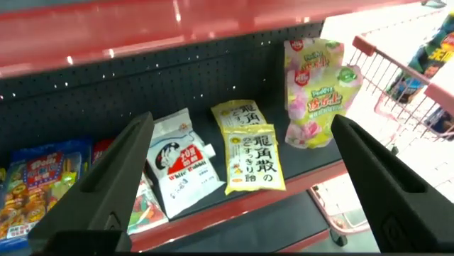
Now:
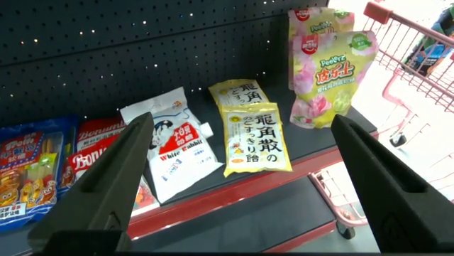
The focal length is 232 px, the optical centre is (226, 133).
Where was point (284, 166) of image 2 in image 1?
[279, 185]
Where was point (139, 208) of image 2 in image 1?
[149, 222]
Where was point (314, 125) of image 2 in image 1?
[307, 146]
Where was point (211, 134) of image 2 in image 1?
[214, 154]
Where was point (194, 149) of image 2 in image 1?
[199, 170]
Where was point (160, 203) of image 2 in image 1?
[169, 219]
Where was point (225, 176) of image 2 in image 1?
[226, 194]
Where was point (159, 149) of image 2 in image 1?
[168, 170]
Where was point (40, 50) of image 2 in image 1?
[63, 82]
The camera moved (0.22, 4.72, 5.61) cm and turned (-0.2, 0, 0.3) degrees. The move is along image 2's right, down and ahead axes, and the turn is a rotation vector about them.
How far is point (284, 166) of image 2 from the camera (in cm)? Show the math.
In image 1: (279, 185)
Lens distortion: small
Without the rotation = (279, 185) rotated by (0.2, 0, -0.3) degrees = (279, 184)
Shift in y = 184 - 166 = 18 px
Pixels from centre = 184 - 133 = 51 px
Depth = (focal length × move down - pixels from centre × move ahead) / shift = (232 × 4.72 - 51 × 5.61) / 18 = (1095.04 - 286.11) / 18 = 808.93 / 18 = 44.9 cm
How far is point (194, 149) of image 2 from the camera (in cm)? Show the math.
In image 1: (199, 170)
Lens distortion: small
Without the rotation = (199, 170) rotated by (0.2, 0, -0.3) degrees = (199, 169)
Shift in y = 169 - 149 = 20 px
Pixels from centre = 169 - 133 = 36 px
Depth = (focal length × move down - pixels from centre × move ahead) / shift = (232 × 4.72 - 36 × 5.61) / 20 = (1095.04 - 201.96) / 20 = 893.08 / 20 = 44.7 cm
